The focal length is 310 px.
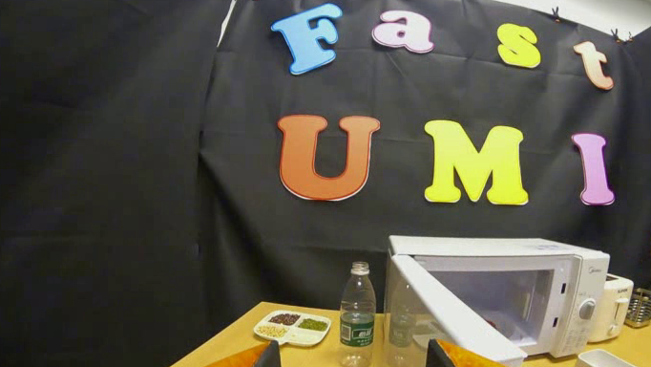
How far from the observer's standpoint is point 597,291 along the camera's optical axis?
33.4 cm

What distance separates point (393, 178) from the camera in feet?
2.824

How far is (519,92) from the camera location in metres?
0.860

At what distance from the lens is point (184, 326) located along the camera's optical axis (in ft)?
2.311

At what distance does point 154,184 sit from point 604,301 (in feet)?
3.486

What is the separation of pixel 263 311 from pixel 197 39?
0.903 meters

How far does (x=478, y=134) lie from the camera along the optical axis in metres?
0.860

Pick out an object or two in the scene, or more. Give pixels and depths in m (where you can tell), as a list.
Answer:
- white microwave (568, 284): 0.369 m
- water bottle (357, 317)

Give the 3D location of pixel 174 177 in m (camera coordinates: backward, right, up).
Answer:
(-0.750, -0.407, 0.027)

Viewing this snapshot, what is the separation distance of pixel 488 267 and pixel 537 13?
1.288 m

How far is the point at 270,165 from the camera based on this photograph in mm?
885

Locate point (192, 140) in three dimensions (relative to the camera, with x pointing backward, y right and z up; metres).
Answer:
(-0.815, -0.384, 0.144)

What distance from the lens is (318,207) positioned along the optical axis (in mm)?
859

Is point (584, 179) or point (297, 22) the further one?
point (297, 22)

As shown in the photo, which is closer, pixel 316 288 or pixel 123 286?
pixel 123 286

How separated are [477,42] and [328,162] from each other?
29.53 inches

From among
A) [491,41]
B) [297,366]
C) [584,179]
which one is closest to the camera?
[297,366]

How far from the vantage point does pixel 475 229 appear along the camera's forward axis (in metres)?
0.802
